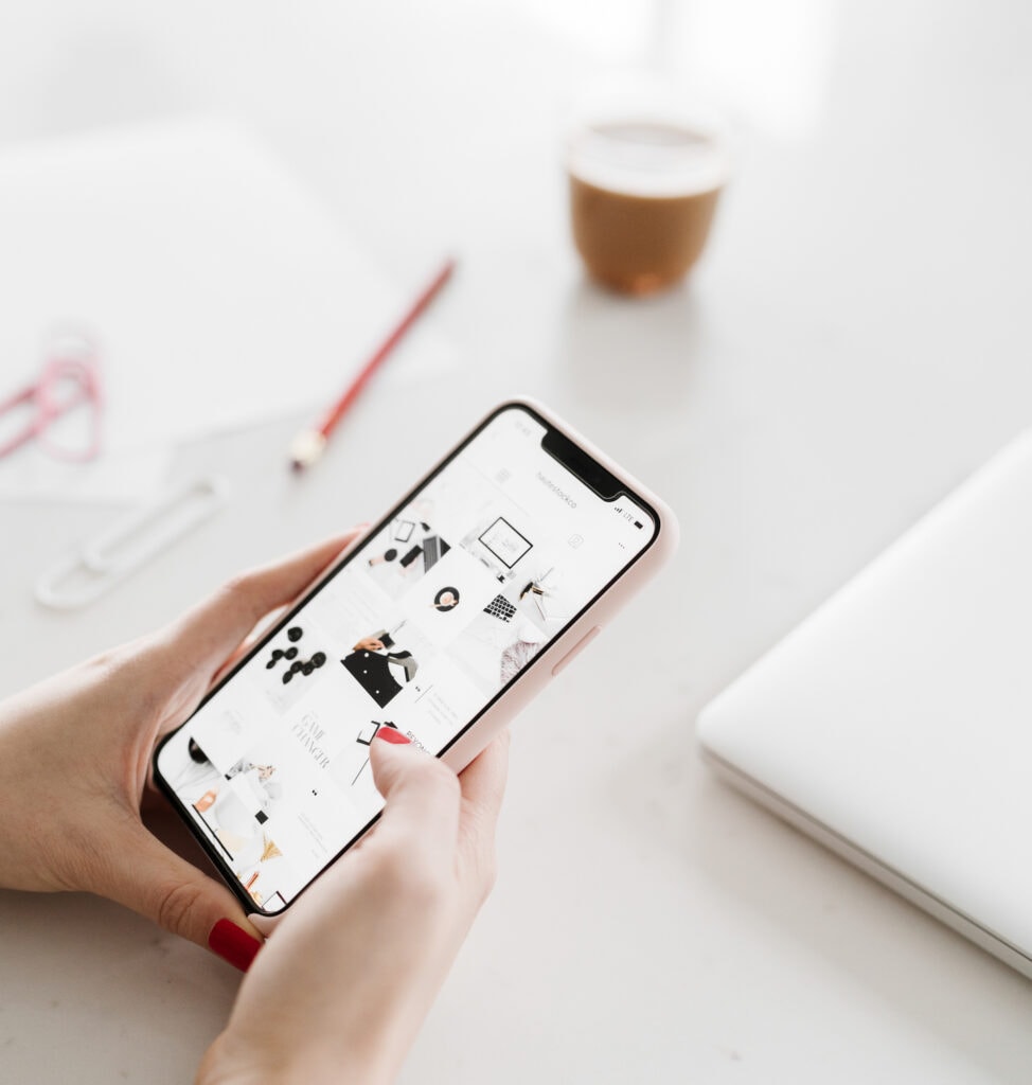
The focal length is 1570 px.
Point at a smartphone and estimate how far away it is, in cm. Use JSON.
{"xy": [410, 647], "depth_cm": 41.4}
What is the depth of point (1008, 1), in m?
0.732
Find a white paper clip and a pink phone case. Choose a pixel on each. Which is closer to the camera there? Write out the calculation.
White paper clip: pixel (129, 543), depth ≈ 49.4 cm
Pink phone case: pixel (570, 636), depth ≈ 40.0 cm
Comparison: 40.0 < 49.4
Closer to the camera: pink phone case
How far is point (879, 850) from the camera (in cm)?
40.0
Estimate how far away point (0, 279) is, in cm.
56.5
